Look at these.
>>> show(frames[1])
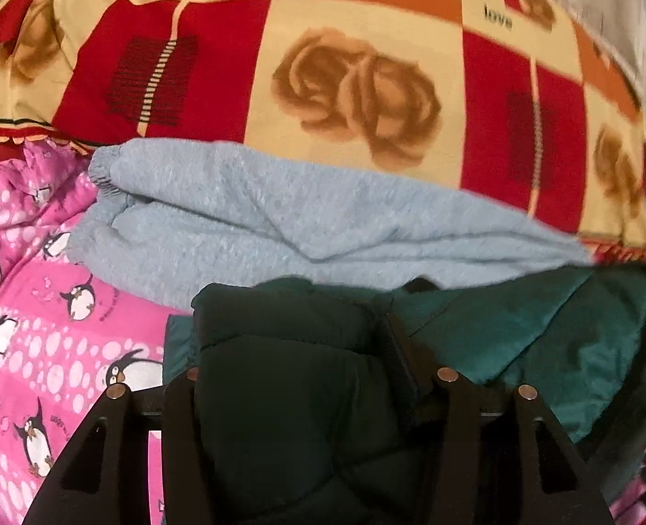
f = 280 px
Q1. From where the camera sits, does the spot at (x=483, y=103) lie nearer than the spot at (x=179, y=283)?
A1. no

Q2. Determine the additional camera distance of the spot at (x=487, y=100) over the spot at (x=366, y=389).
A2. 7.7 inches

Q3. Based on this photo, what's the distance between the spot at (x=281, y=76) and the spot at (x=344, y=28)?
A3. 3.9 inches

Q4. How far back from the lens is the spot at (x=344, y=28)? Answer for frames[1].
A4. 9.9 inches

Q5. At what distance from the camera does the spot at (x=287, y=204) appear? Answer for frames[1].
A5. 10.1 inches

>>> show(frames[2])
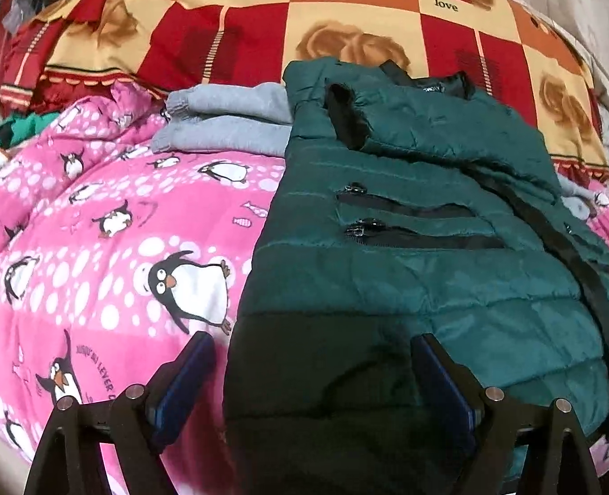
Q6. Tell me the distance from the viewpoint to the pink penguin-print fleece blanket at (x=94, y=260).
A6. 5.7 inches

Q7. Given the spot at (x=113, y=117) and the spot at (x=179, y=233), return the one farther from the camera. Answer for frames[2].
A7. the spot at (x=113, y=117)

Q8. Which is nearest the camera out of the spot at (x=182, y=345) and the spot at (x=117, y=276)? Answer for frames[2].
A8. the spot at (x=182, y=345)

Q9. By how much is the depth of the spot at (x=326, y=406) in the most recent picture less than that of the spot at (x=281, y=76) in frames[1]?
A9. 7.3 inches

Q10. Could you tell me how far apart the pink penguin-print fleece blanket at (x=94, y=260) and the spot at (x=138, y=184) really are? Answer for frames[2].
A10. 4.7 inches

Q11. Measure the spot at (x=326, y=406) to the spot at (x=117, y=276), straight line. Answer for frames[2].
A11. 5.2 inches

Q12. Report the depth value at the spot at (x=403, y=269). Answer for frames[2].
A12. 4.8 inches

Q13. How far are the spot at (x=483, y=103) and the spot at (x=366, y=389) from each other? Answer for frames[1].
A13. 14.5 inches

